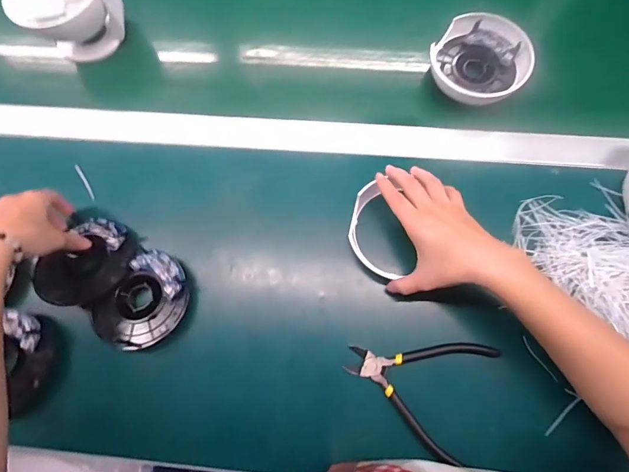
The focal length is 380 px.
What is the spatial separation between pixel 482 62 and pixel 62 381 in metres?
0.60

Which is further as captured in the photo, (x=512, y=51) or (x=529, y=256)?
(x=512, y=51)

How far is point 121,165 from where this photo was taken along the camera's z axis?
47.5cm

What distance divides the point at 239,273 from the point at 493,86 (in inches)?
15.24

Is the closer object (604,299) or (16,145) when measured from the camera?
(604,299)

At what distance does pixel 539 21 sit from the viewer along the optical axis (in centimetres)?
76.2

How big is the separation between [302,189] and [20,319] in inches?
13.01

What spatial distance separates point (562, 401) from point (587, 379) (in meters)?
0.07

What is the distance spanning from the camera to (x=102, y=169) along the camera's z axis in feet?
1.55

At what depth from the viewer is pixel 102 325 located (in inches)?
16.19

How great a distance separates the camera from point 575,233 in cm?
40.7

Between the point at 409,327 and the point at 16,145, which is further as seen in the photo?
the point at 16,145

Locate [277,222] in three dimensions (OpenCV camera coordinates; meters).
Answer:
(-0.043, -0.016, 0.449)

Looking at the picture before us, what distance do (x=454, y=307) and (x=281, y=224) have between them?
21.8 centimetres

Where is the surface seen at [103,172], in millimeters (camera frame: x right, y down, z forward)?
(-261, -79, 474)

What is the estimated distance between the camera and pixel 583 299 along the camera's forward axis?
388mm

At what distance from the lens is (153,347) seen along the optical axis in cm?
41.3

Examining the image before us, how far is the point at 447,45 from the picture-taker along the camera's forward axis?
18.50 inches

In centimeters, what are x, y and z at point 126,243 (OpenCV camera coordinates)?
(-21.1, 0.8, 43.2)

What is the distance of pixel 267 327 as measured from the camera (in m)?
0.42

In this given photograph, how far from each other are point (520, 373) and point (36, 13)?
0.68m
